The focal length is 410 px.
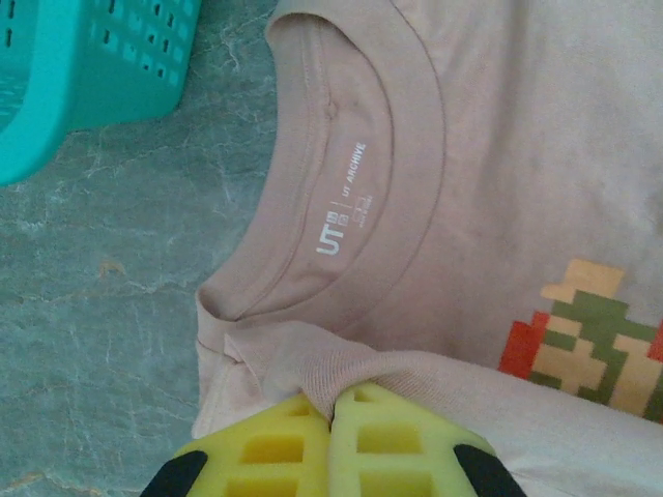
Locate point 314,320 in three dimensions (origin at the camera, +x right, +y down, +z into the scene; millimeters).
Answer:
(-6, 35, 204)

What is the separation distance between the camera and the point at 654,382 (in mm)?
174

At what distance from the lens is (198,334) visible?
0.724 feet

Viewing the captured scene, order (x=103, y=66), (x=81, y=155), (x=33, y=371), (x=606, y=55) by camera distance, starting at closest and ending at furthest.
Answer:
1. (x=103, y=66)
2. (x=606, y=55)
3. (x=81, y=155)
4. (x=33, y=371)

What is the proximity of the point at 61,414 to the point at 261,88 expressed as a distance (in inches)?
9.32

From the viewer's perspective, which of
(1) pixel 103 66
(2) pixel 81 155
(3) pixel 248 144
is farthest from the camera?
(2) pixel 81 155

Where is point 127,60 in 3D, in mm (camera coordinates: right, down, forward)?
(-75, -71, 152)

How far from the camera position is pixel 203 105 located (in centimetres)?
20.8

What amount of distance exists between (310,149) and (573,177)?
0.385 ft

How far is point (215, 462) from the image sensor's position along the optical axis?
60mm

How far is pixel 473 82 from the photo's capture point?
0.582 ft

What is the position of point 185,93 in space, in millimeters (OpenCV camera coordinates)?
(-73, -81, 209)

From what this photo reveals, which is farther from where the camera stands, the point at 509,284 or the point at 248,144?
the point at 248,144

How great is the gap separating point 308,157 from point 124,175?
0.106 metres

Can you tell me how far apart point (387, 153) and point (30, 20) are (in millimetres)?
211

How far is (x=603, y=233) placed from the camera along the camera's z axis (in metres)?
0.172

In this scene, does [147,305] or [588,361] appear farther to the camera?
[147,305]

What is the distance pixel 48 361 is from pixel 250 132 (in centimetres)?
19.5

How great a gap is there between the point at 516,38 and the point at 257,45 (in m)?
0.118

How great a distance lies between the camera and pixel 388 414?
0.069m

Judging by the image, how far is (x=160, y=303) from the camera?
22.9cm

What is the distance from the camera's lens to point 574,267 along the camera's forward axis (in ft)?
0.578

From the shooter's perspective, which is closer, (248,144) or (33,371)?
(248,144)
